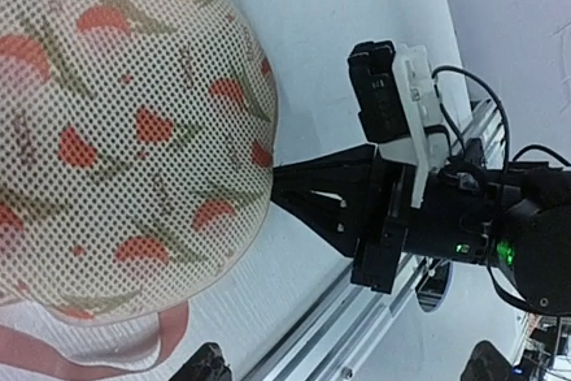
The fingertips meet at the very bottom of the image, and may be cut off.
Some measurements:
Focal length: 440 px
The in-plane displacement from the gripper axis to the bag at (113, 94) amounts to 10.8 centimetres left and 2.8 centimetres up.
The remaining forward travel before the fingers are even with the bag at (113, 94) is 11.2 centimetres.
